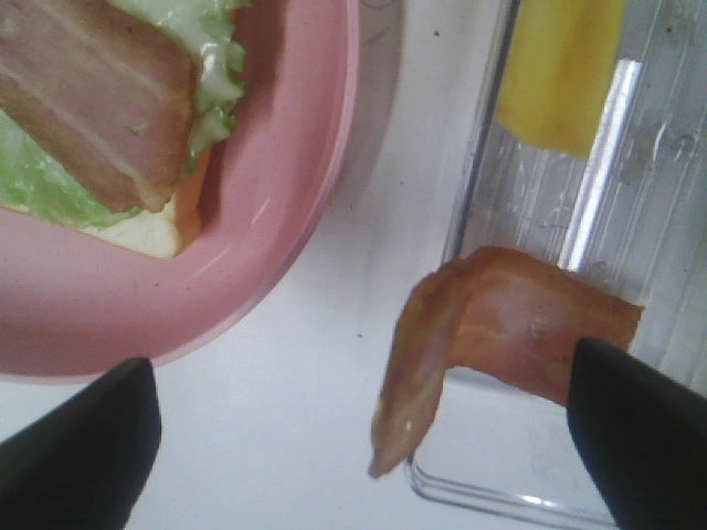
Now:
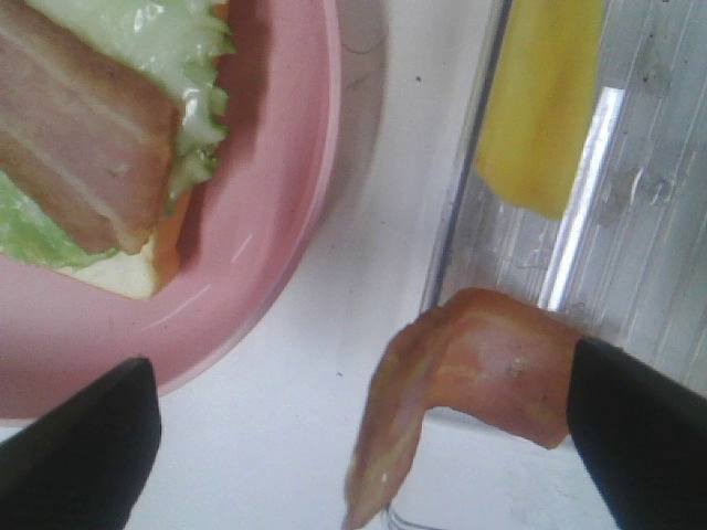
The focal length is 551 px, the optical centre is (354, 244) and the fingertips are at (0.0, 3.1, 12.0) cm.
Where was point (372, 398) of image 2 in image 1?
[398, 342]
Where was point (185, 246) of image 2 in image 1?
[205, 208]
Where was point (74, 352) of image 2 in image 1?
[100, 313]
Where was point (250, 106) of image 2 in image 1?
[267, 63]
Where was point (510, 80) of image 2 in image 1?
[534, 21]
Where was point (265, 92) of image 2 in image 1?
[282, 48]
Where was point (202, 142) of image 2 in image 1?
[221, 99]
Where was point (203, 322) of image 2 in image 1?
[224, 284]
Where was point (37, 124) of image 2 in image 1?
[57, 82]
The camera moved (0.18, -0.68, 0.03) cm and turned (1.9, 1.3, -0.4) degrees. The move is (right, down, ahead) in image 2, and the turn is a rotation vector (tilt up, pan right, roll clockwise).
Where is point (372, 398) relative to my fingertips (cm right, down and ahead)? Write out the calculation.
Same point in image 1: (398, 342)
Lens distortion: small
Corrected for the turn = (398, 342) rotated by (-1.9, -1.3, 0.4) degrees = (385, 361)
Disparity in y = 361 - 398 = -37 px
Pixels from centre = 361 - 244 = 117 px
Depth = (focal length * move down - pixels from centre * move ahead) / disparity = (551 * (-0.68) - 117 * 0.03) / (-37) = (-374.68 - 3.51) / (-37) = -378.19 / (-37) = 10.2 cm
Right of the camera = (x - centre x) * depth / focal length = (372 - 354) * 10.2 / 551 = 0.3 cm
Down from the camera = (y - centre y) * depth / focal length = (398 - 244) * 10.2 / 551 = 2.9 cm
Offset = (right, down, depth) - fingertips = (0.3, 2.9, 10.2) - (0.0, 3.1, 12.0) = (0.3, -0.2, -1.8) cm
Between the fingers? yes
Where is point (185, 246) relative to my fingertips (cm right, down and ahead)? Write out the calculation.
Same point in image 1: (205, 208)
Lens distortion: small
Corrected for the turn = (205, 208) rotated by (-1.9, -1.3, 0.4) degrees = (192, 225)
Disparity in y = 225 - 246 = -21 px
Pixels from centre = 225 - 244 = -19 px
Depth = (focal length * move down - pixels from centre * move ahead) / disparity = (551 * (-0.68) - (-19) * 0.03) / (-21) = (-374.68 - (-0.57)) / (-21) = -374.11 / (-21) = 17.8 cm
Right of the camera = (x - centre x) * depth / focal length = (185 - 354) * 17.8 / 551 = -5.5 cm
Down from the camera = (y - centre y) * depth / focal length = (246 - 244) * 17.8 / 551 = 0.1 cm
Offset = (right, down, depth) - fingertips = (-5.5, 0.1, 17.8) - (0.0, 3.1, 12.0) = (-5.5, -3.0, 5.8) cm
Between the fingers? no
